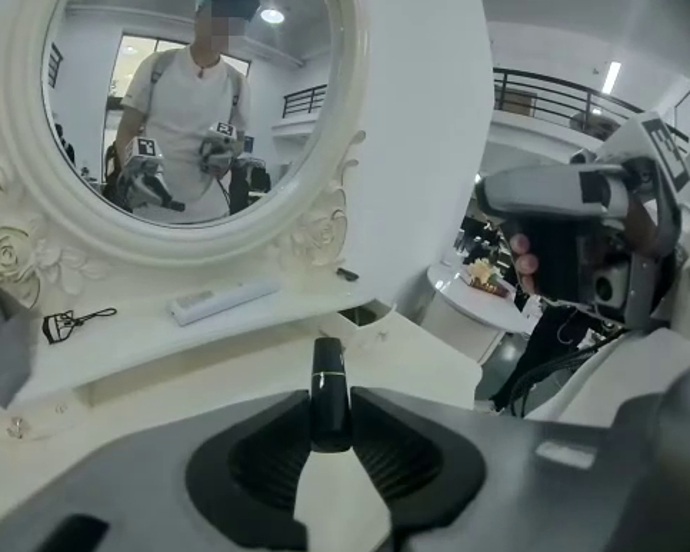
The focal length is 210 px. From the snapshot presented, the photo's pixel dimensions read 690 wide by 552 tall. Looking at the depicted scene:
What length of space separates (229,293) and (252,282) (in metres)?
0.05

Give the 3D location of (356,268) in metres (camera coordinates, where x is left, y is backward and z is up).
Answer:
(-0.036, -0.673, 0.025)

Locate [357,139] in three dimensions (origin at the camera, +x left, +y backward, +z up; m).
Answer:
(-0.030, -0.405, 0.279)

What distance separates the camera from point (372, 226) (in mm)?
644

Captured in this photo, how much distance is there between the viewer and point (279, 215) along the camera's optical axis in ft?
1.16

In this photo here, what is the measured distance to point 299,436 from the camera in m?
0.09

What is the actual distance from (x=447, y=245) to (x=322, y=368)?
60.52 inches

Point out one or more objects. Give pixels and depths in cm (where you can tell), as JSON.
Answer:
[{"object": "tube", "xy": [330, 389], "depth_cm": 10.7}, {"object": "oval mirror", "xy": [196, 83]}]

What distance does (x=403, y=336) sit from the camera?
0.51 meters

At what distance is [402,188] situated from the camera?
676mm

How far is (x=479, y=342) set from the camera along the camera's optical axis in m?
0.89

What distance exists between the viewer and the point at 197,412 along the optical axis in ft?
0.69

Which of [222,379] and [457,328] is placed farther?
[457,328]

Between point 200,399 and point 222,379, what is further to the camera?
point 222,379

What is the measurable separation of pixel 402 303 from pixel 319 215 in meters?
0.87

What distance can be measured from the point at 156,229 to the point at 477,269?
134.7 centimetres

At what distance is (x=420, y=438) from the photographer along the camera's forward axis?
0.06 meters
